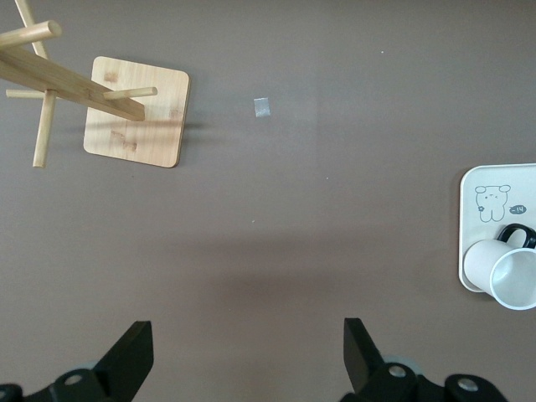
**Question:** What forward distance along the gripper's pointing direction separates the fingertips from the small pale scrap located at 261,104, in metres?
**Answer:** The small pale scrap located at 261,104 is 0.394 meters ahead.

